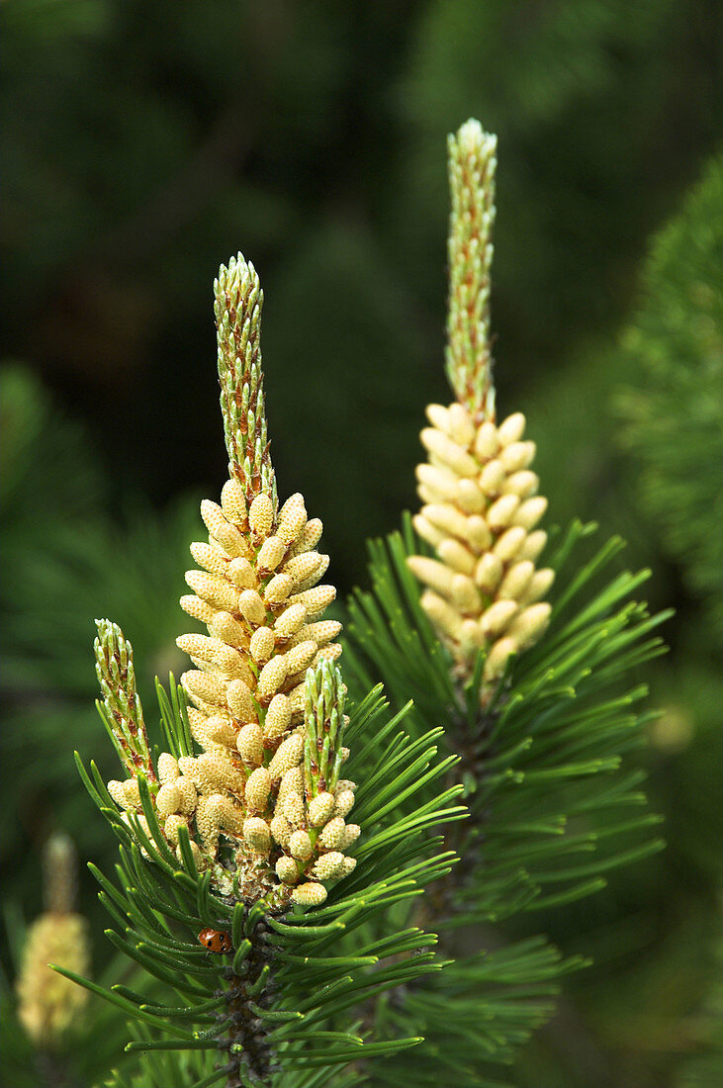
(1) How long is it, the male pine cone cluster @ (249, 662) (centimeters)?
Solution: 11.6 cm
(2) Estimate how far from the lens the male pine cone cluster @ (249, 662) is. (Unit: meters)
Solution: 0.296 m
